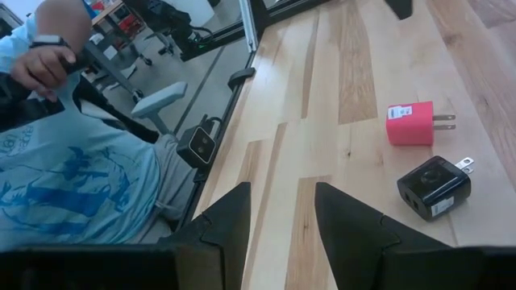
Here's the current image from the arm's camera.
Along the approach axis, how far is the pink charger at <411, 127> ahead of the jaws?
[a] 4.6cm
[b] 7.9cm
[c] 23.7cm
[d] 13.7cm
[d] 13.7cm
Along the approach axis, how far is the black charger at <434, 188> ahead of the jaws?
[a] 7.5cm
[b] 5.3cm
[a] 7.5cm
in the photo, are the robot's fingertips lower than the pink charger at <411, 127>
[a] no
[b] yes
[b] yes
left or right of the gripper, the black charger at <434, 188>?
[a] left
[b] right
[b] right
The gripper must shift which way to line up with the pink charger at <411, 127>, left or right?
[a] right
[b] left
[a] right
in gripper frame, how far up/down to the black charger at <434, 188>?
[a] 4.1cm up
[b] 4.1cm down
[b] 4.1cm down
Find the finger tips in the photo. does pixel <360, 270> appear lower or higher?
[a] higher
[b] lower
[b] lower
